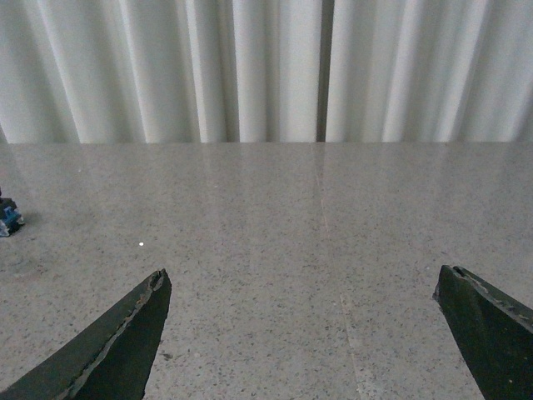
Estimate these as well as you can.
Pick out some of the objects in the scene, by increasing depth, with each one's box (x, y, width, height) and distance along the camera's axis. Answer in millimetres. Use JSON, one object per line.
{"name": "black and blue object", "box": [0, 188, 24, 49], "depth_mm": 400}
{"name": "white corrugated curtain", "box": [0, 0, 533, 143], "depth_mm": 636}

